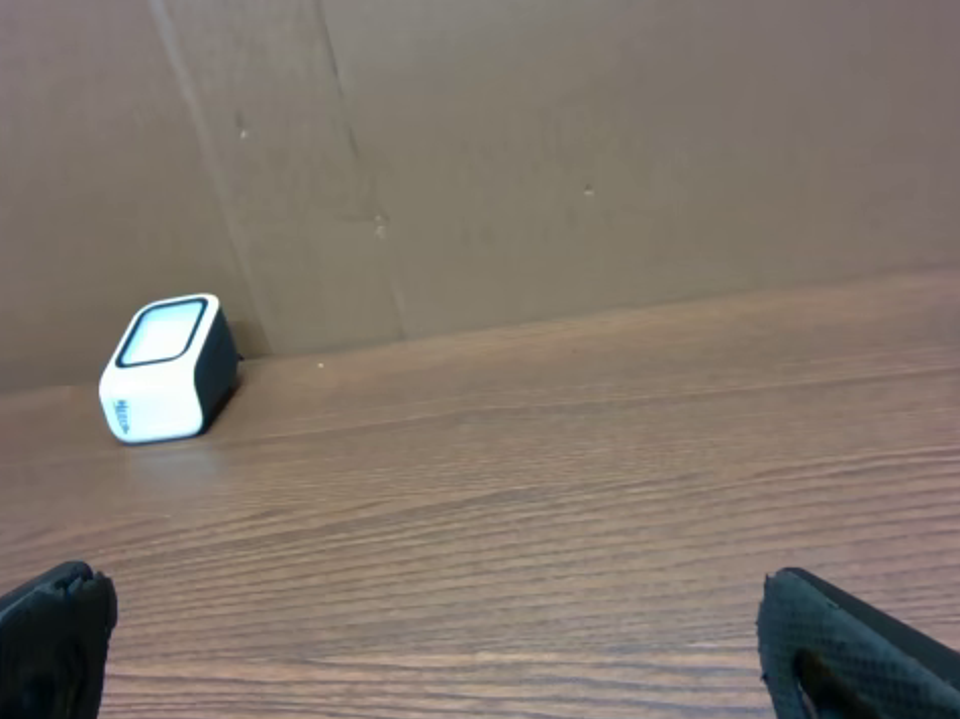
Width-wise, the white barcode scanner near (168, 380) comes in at 0.122m.
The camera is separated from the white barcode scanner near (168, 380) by 0.543m.
